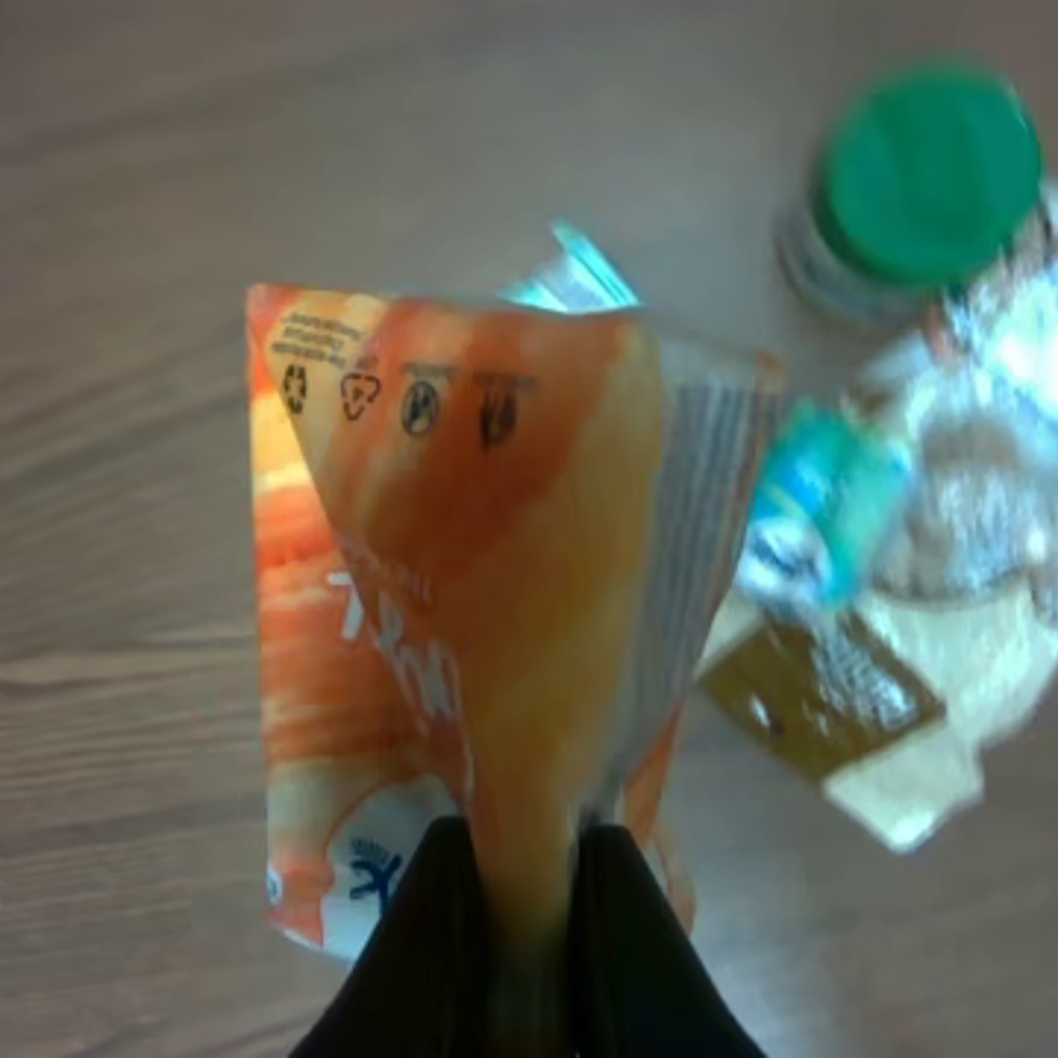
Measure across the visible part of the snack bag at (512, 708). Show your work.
Physical span ≈ 5.0 cm
Edges: (512, 310), (512, 947)
Apparent span = 947 - 310 = 637 px
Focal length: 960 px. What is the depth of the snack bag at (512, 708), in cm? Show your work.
Depth = focal length · physical span / apparent span = 960 · 5.0 / 637 = 7.5 cm
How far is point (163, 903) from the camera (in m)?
0.400
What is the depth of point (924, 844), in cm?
37.9
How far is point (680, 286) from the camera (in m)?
0.373
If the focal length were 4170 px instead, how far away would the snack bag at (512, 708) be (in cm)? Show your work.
Depth = focal length · physical span / apparent span = 4170 · 5.0 / 637 = 32.7 cm
